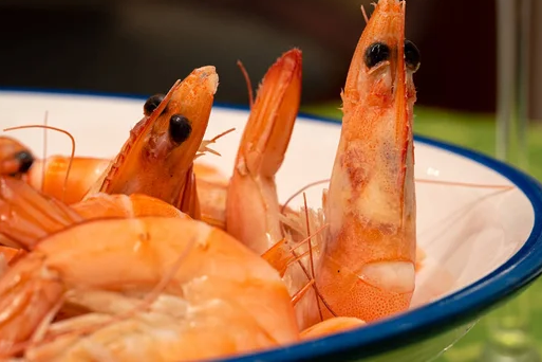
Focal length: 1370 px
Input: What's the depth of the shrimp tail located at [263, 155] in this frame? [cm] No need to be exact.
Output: 33 cm or so.
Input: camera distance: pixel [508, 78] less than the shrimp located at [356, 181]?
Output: no
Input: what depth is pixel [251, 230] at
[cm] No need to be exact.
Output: About 32 cm.
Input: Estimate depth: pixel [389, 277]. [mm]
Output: Close to 294 mm.
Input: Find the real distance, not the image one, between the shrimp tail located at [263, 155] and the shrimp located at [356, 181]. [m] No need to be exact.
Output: My estimate is 0.03 m.
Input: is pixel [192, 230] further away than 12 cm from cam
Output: yes
